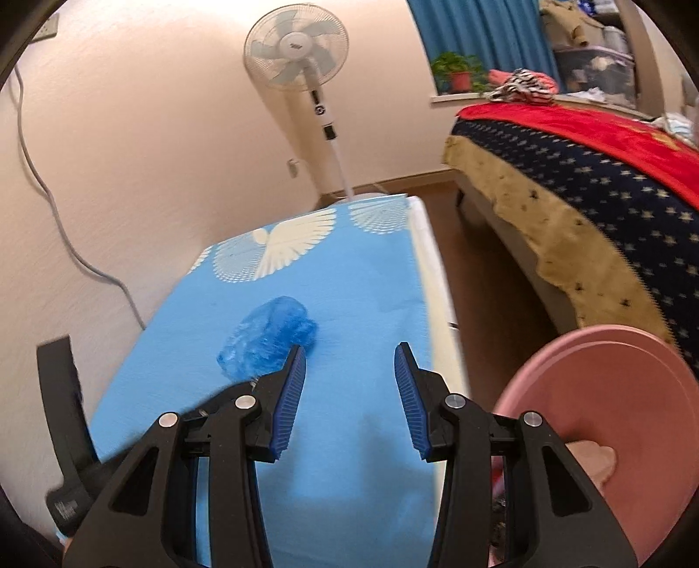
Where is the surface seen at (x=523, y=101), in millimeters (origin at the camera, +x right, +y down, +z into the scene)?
(523, -558, 532)

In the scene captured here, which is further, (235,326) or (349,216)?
(349,216)

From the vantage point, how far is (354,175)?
139.7 cm

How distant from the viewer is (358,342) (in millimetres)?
236

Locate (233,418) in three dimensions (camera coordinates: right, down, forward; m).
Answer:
(-0.033, 0.038, 0.066)

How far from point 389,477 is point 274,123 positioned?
1286 mm

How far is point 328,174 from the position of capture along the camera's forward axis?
1.414m

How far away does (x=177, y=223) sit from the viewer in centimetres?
48.8

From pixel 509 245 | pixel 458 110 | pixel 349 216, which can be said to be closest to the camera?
pixel 349 216

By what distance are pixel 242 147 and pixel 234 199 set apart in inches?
8.80

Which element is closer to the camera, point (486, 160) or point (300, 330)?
point (300, 330)

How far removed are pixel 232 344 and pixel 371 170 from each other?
1350 millimetres

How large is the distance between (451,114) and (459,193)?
53.3 cm

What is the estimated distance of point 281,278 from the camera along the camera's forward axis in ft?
1.227

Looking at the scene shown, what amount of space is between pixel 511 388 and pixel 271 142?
1.161m

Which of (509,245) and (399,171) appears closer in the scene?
(509,245)

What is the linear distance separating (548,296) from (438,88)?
4.856ft

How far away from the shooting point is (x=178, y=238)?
1.610 ft

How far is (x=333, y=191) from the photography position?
1475 mm

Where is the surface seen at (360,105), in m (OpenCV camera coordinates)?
(0.057, -0.935, 1.150)

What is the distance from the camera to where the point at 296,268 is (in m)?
0.381

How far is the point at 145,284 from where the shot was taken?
39.3 centimetres

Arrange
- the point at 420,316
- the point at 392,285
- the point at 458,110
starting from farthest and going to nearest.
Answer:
1. the point at 458,110
2. the point at 392,285
3. the point at 420,316
